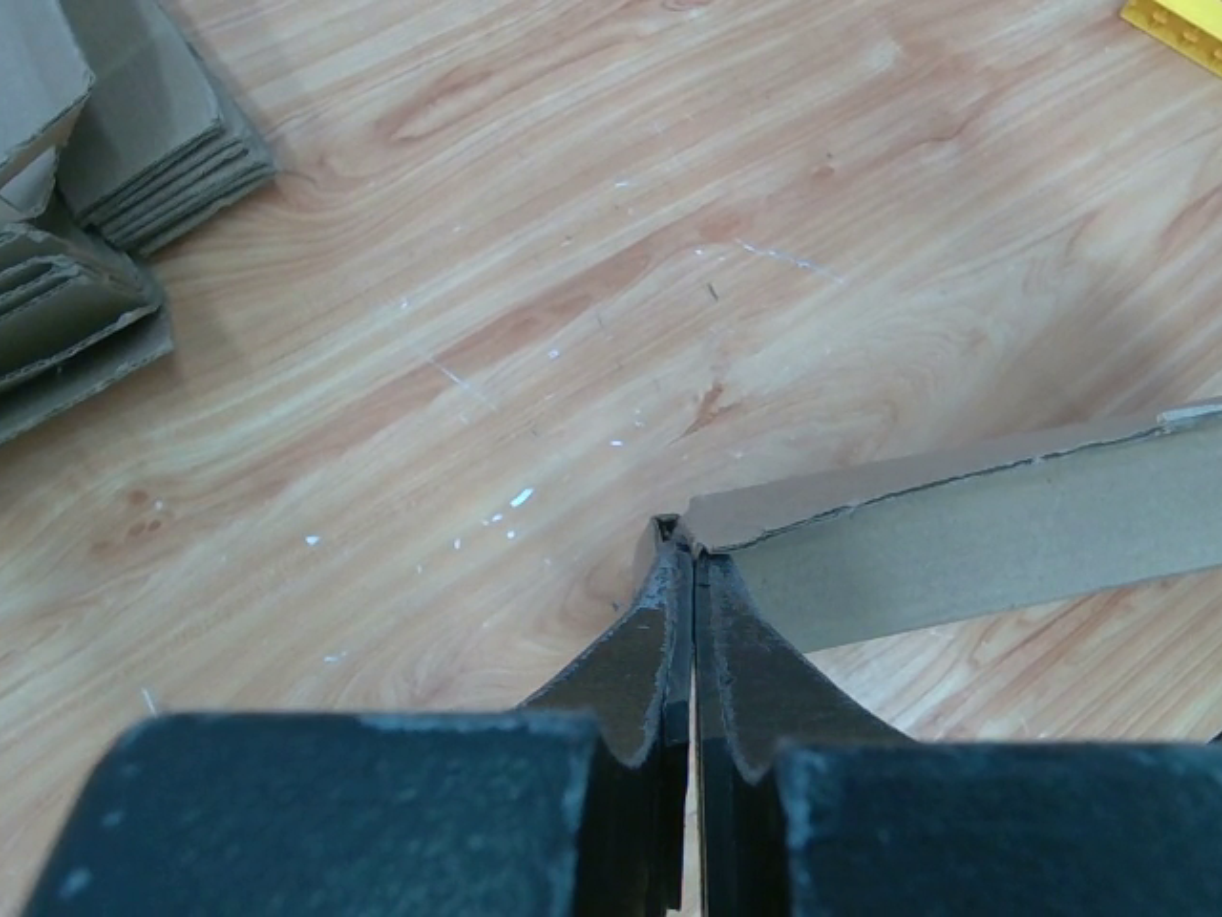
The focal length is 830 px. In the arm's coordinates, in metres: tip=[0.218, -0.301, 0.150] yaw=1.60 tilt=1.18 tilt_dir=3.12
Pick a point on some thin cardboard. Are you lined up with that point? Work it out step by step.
Thin cardboard: pixel (883, 549)
Where the gripper would land, going straight down: (651, 630)
Gap right in the picture ≈ 0.033 m
Gap up in the picture ≈ 0.002 m
Picture right, in the arm's axes = (cos(yaw), sin(yaw)) = (cos(1.60), sin(1.60)) = (-0.029, 1.000)
Picture up, in the arm's axes = (-sin(yaw), cos(yaw)) = (-1.000, -0.029)
Move = gap right · picture right + gap up · picture up = 0.033 · (-0.029, 1.000) + 0.002 · (-1.000, -0.029) = (-0.003, 0.033) m
Goal = tip + move = (0.218, -0.301) + (-0.003, 0.033) = (0.215, -0.268) m
Distance to move = √((-0.003)² + 0.033²) = 0.033 m
Lined up (within 0.02 m)? 0.033 ≥ 0.02, so no
